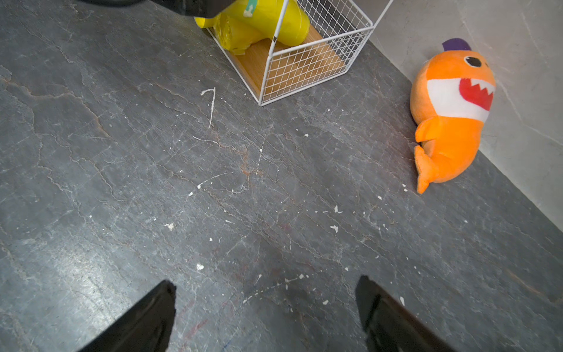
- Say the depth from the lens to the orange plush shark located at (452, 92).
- 29.1 centimetres
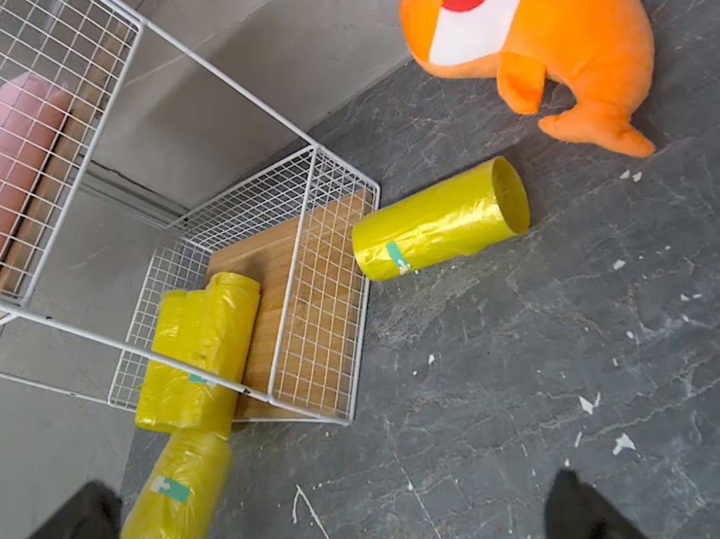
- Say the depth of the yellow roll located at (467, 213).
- 34.5 centimetres
